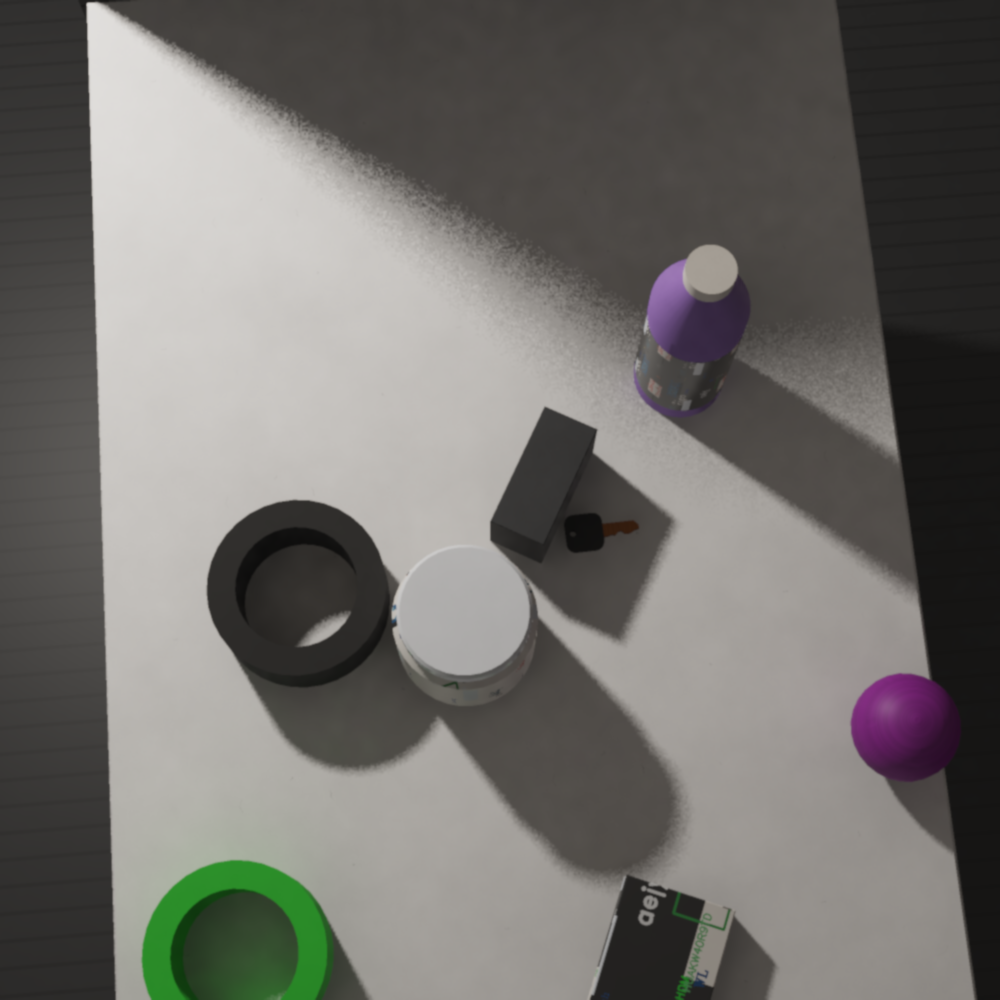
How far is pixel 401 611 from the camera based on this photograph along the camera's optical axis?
3.618 feet

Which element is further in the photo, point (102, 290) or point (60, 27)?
point (60, 27)

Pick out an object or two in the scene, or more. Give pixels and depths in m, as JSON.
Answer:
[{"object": "ball", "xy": [905, 727], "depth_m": 1.116}, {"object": "jar", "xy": [465, 625], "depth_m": 1.101}]

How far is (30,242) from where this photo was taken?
82.41 inches

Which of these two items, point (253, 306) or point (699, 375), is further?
point (253, 306)

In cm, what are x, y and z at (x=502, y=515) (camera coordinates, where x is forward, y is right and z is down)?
(116.1, 0.2, 1.0)

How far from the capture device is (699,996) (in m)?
1.115

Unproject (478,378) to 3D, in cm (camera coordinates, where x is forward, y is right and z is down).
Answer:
(123.9, -1.4, -8.1)

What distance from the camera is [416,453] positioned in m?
1.226

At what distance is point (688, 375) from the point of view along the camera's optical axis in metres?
1.148

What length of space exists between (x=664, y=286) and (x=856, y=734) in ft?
0.981

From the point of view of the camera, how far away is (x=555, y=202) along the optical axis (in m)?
1.271

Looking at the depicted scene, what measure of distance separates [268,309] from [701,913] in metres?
0.486

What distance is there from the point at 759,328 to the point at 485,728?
32.6 centimetres

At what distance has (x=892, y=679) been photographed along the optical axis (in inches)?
44.87

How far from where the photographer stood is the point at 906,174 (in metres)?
2.120

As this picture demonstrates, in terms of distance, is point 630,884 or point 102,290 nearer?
point 630,884

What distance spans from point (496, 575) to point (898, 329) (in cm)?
108.9
